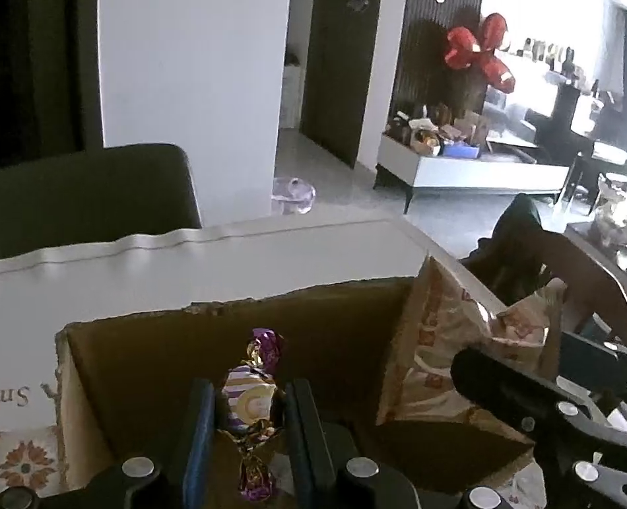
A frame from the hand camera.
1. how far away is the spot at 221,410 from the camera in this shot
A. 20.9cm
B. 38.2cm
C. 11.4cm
C
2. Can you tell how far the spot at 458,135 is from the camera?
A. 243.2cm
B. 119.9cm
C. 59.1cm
A
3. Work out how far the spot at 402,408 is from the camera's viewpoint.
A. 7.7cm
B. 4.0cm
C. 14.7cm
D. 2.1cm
C
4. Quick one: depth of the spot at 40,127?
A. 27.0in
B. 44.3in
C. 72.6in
B
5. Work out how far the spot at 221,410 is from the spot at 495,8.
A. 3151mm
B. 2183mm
A
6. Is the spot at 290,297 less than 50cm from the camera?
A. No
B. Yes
B
